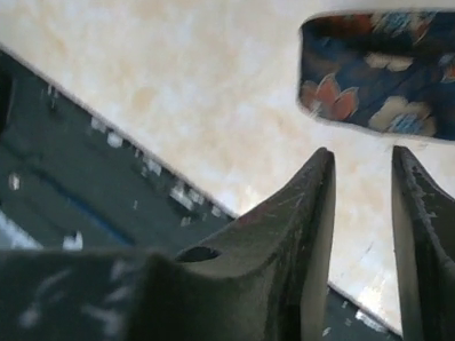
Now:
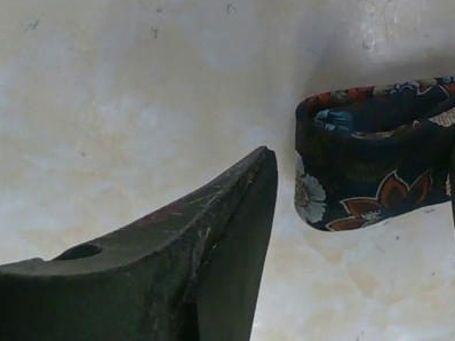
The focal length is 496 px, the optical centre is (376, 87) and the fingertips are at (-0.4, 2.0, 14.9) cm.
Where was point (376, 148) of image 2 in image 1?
[322, 51]
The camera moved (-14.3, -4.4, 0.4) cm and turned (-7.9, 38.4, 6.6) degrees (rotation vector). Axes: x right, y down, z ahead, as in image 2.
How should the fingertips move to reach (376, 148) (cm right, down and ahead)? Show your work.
Match in image 1: (322, 51)
Lens distortion: small
Without the rotation = (322, 51) rotated by (7.9, -38.4, -6.6) degrees = (-133, -16)
Shift in x = -133 - 376 = -509 px
Pixels from centre = -133 - 376 = -509 px
Depth = (focal length * move right - pixels from centre * move ahead) / shift = (496 * (-14.3) - (-509) * 0.4) / (-509) = (-7092.8 - (-203.6)) / (-509) = -6889.2 / (-509) = 13.5 cm
Right of the camera = (x - centre x) * depth / focal length = (376 - 376) * 13.5 / 496 = 0.0 cm
Down from the camera = (y - centre y) * depth / focal length = (148 - 87) * 13.5 / 496 = 1.7 cm
Offset = (right, down, depth) - fingertips = (0.0, 1.7, 13.5) - (-0.4, 2.0, 14.9) = (0.4, -0.3, -1.4) cm
Between the fingers? maybe
